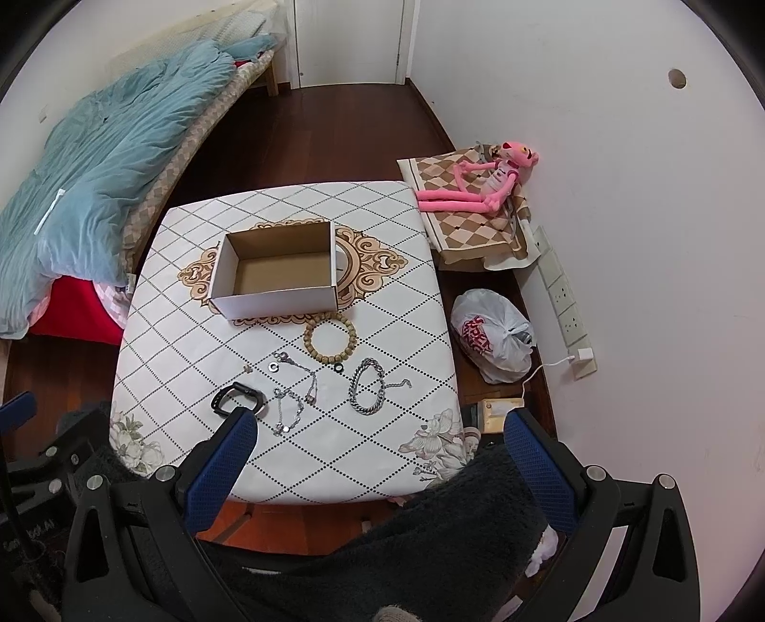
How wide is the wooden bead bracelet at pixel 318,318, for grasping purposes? 7.5 cm.
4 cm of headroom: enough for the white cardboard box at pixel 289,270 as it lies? No.
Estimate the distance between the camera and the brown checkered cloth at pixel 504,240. 80.5 cm.
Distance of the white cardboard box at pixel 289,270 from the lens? 46.2 cm.
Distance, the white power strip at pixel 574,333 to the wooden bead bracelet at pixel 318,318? 63.4 cm.
